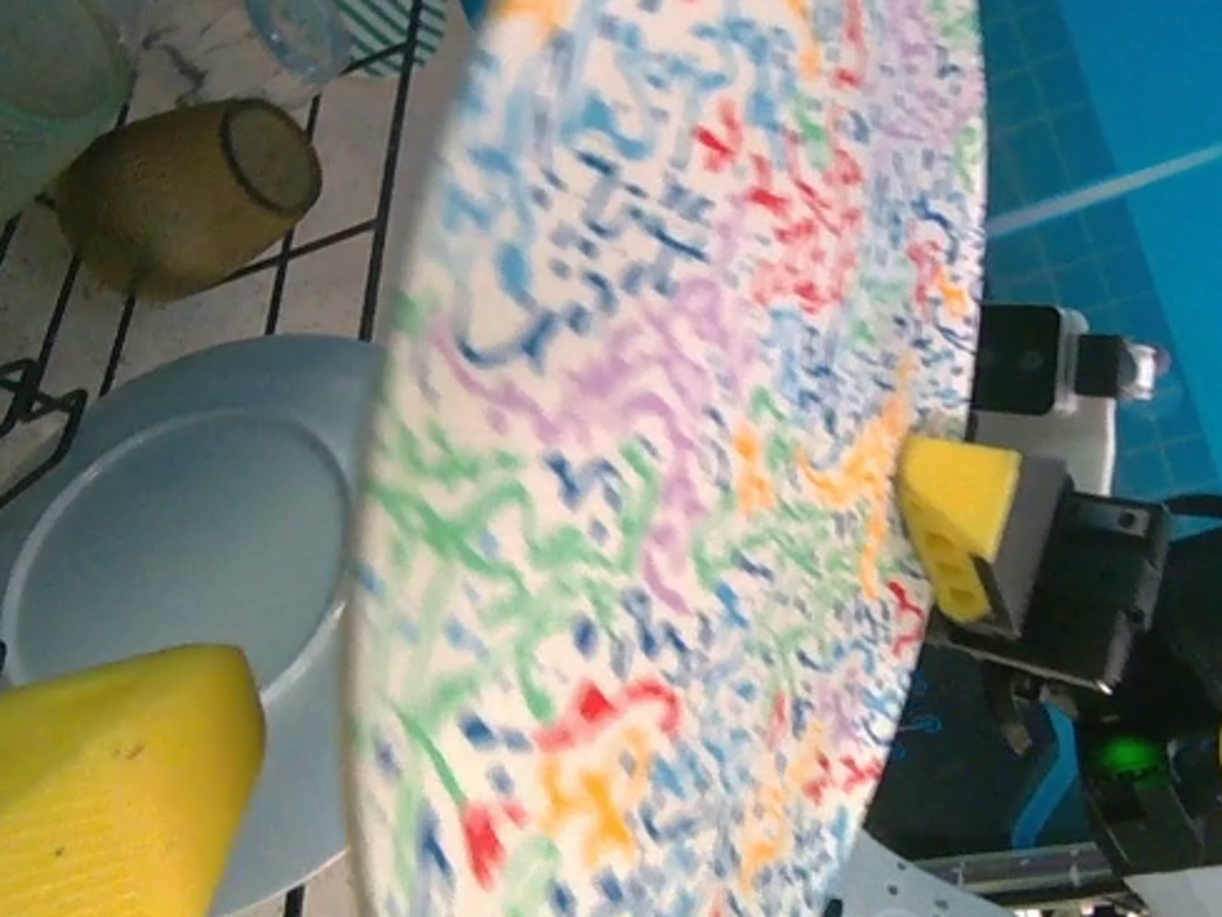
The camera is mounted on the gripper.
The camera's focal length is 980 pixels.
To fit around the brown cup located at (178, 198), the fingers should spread 3 inches.
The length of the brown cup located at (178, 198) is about 4 inches.
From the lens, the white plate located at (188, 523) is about 12 inches away.
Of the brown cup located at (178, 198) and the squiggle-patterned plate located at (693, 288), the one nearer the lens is the squiggle-patterned plate.
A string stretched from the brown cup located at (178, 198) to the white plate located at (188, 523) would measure 5 inches.
